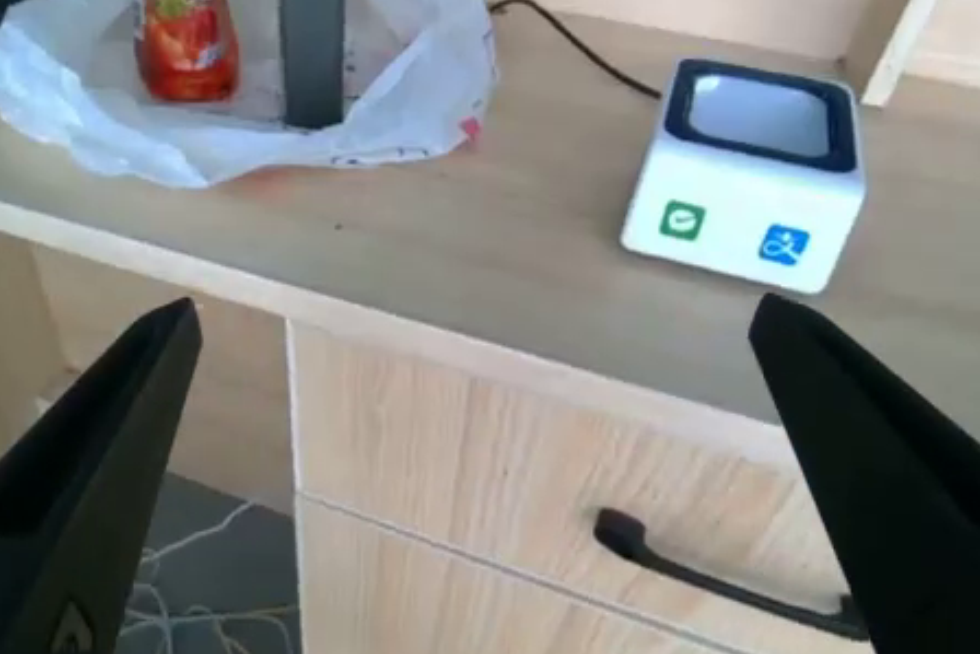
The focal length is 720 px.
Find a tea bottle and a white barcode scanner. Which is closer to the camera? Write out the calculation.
Tea bottle: pixel (182, 18), depth ≈ 40.7 cm
White barcode scanner: pixel (749, 173), depth ≈ 30.7 cm
Depths: 30.7 < 40.7
Closer: white barcode scanner
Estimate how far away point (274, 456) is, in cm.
114.6
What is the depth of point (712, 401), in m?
0.285
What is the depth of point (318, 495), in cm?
40.5
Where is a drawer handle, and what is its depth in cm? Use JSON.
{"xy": [718, 578], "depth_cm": 33.8}
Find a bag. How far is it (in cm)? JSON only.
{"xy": [386, 117], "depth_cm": 35.8}
